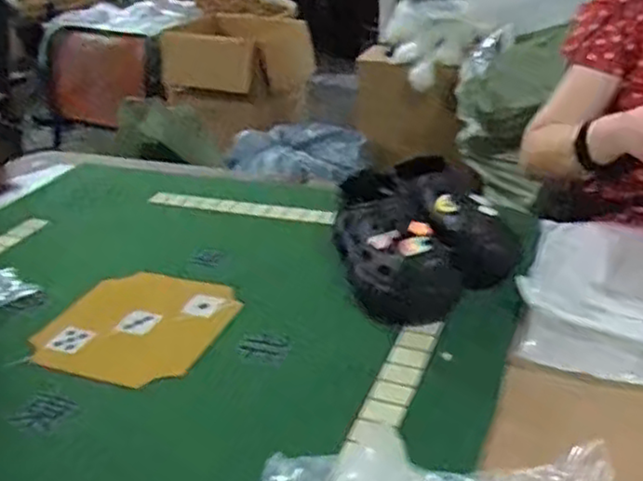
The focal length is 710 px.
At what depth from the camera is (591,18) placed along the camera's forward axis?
43.45 inches

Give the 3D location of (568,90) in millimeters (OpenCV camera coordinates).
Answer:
(381, -231, 1113)

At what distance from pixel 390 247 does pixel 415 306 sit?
73 millimetres

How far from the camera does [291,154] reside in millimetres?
2143

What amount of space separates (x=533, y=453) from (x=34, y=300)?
636mm

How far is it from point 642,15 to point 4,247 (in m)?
0.994

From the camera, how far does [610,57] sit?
3.602ft

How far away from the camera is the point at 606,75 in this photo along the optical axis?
1.103m

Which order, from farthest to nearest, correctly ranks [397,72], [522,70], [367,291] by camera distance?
[397,72] → [522,70] → [367,291]

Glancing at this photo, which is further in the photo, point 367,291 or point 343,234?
point 343,234

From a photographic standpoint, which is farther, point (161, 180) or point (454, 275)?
point (161, 180)

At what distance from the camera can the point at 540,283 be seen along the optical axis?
2.716 ft

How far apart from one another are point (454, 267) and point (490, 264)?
4.4 cm

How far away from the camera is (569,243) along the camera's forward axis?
93.3 cm

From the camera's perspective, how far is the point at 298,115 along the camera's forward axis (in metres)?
2.761

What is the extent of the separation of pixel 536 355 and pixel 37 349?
54.5 cm

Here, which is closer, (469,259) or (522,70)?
(469,259)

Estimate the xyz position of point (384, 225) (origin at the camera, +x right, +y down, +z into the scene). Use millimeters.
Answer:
(75, -17, 849)

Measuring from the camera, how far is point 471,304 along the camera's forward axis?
80.9 centimetres

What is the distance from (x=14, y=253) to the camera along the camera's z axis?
1034 mm

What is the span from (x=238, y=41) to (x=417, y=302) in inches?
67.89

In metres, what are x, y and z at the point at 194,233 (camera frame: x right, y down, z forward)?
(-0.238, -0.012, 1.317)

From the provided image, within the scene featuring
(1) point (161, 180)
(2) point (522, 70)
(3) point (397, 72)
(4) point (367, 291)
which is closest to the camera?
(4) point (367, 291)
